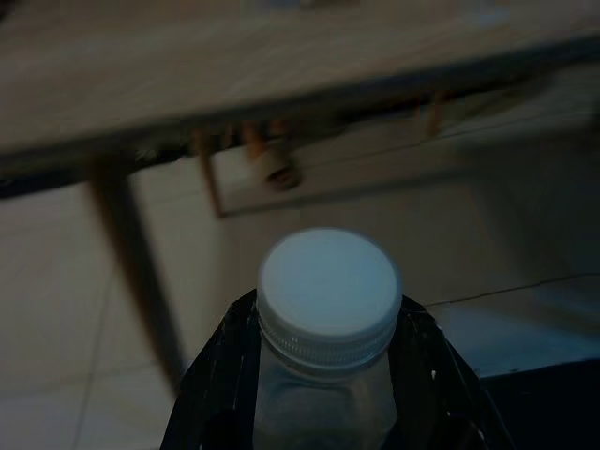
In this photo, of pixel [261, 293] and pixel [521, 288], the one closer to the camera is pixel [261, 293].
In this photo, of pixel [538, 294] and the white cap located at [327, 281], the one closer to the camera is the white cap located at [327, 281].
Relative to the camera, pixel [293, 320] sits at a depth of 7.4 centimeters.
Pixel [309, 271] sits 8.2 centimeters from the camera.
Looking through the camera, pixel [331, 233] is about 9.0 centimeters away.
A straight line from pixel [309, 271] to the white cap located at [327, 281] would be 0.4 centimeters long.
